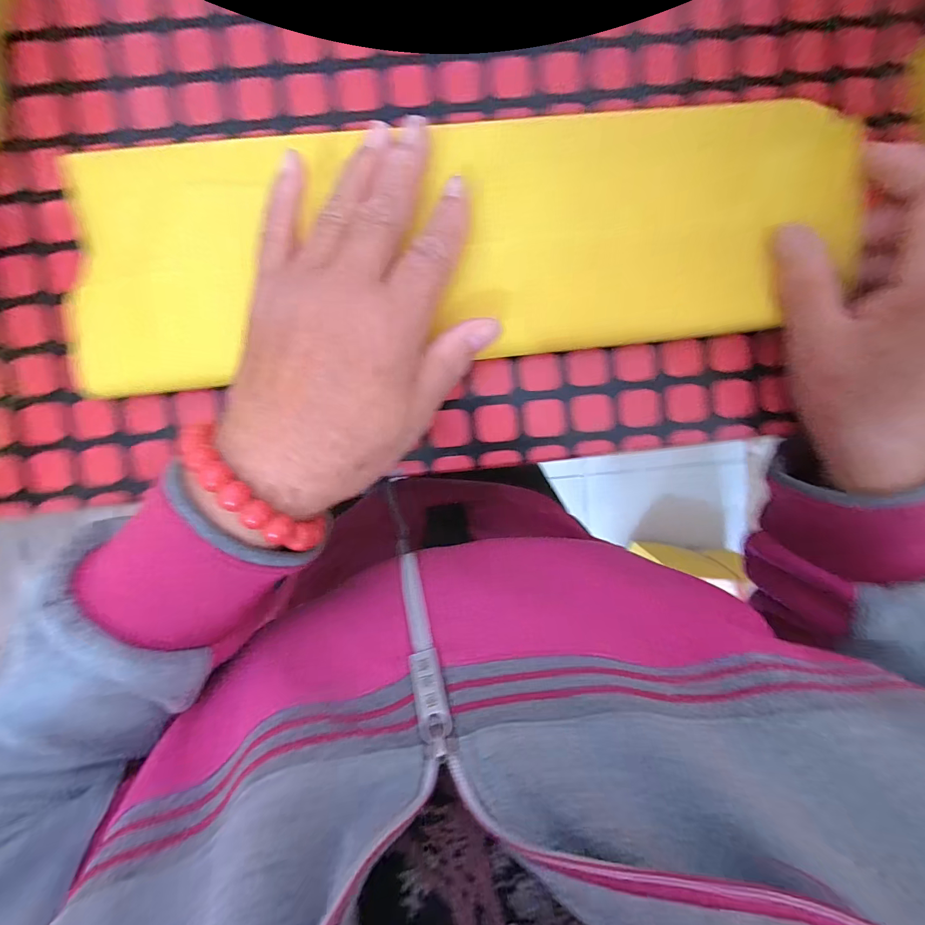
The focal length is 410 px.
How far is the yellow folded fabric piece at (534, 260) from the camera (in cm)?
20.4
